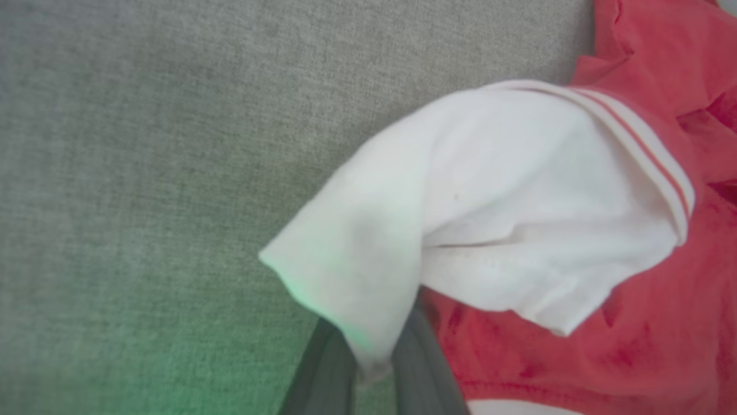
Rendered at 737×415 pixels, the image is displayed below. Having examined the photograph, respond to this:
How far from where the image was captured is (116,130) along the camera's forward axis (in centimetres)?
7.5

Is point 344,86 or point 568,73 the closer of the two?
point 344,86

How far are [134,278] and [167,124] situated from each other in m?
0.039

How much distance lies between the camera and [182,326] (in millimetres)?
78

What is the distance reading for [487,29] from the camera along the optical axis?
0.109 meters

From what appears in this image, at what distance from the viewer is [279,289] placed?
3.32 inches

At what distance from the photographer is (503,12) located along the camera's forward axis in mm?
111

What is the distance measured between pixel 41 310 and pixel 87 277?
0.013 meters

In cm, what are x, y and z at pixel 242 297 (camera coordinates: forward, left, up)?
(8.2, 3.3, -2.4)

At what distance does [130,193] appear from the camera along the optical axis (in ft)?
0.248

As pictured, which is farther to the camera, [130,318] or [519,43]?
[519,43]

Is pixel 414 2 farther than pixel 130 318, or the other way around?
pixel 414 2

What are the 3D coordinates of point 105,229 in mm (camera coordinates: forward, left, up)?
(74, 63, -5)

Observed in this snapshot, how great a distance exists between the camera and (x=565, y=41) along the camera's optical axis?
12.0 centimetres

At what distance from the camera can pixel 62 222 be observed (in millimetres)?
72

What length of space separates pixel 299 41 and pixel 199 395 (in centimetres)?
9.9

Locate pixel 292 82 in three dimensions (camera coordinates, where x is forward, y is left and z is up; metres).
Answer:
(0.087, 0.021, 0.035)

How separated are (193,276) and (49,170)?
0.041 m

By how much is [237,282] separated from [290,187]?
28 millimetres

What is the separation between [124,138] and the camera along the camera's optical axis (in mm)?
75
